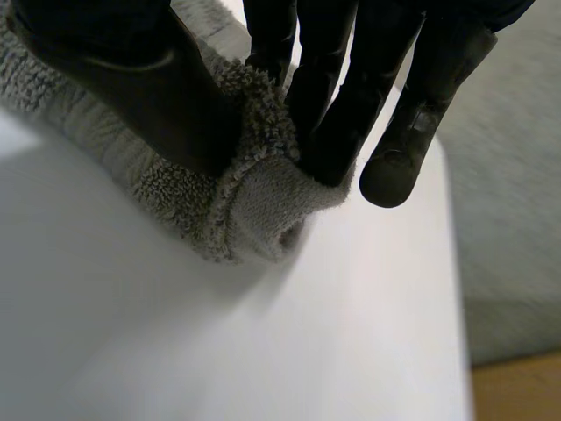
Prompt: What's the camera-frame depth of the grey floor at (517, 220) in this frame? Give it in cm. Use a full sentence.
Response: By my estimate, the grey floor at (517, 220) is 64.9 cm from the camera.

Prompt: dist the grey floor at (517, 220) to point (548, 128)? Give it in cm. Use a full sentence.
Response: As the crow flies, the grey floor at (517, 220) to point (548, 128) is 18.1 cm.

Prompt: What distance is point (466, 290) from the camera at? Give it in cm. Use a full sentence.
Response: From the viewpoint of this photo, point (466, 290) is 77.7 cm away.

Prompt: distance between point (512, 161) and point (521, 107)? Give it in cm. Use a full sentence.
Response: The 3D distance between point (512, 161) and point (521, 107) comes to 9.5 cm.

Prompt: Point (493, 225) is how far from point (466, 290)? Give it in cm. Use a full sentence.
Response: Point (466, 290) and point (493, 225) sit about 18.5 cm from each other.

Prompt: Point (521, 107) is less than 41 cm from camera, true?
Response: No.

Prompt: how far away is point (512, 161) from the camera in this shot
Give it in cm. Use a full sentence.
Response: The estimated depth of point (512, 161) from the camera is 59.9 cm.

